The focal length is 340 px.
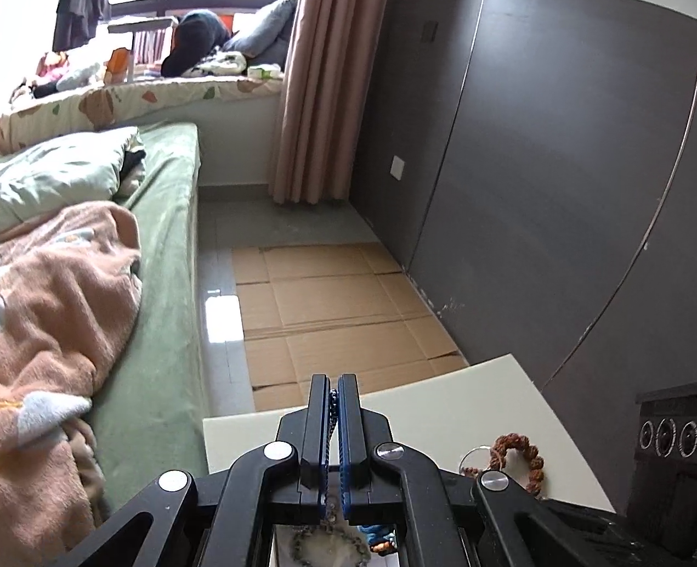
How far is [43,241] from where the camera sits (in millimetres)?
400

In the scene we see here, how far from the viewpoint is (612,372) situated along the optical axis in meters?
0.574

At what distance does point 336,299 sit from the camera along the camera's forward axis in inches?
47.26

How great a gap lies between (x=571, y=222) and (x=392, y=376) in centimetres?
65.8

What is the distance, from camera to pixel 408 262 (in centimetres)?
137.4

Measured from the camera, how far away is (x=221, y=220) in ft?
4.927

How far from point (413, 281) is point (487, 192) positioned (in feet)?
1.719

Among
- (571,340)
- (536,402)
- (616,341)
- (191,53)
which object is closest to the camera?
(536,402)

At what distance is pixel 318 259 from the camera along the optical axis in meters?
1.379

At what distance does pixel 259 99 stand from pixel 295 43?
33.8cm

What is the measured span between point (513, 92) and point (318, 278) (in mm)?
939

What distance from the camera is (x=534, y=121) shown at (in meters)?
0.722

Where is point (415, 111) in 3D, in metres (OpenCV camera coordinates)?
(0.273, -0.686, 1.210)

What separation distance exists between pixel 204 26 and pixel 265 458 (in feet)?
6.602

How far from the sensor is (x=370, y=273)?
4.483 feet

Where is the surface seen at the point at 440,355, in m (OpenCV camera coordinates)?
(0.305, 0.234, 1.066)

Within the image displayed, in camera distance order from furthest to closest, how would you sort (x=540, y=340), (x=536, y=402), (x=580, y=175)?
(x=540, y=340), (x=580, y=175), (x=536, y=402)

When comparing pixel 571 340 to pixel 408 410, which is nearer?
pixel 408 410

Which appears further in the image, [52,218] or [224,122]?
[224,122]

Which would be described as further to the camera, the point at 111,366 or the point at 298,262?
the point at 298,262

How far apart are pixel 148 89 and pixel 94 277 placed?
4.301 feet

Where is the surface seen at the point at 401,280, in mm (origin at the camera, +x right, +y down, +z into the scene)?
(214, -11, 1362)

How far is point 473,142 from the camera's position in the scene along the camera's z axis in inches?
37.62
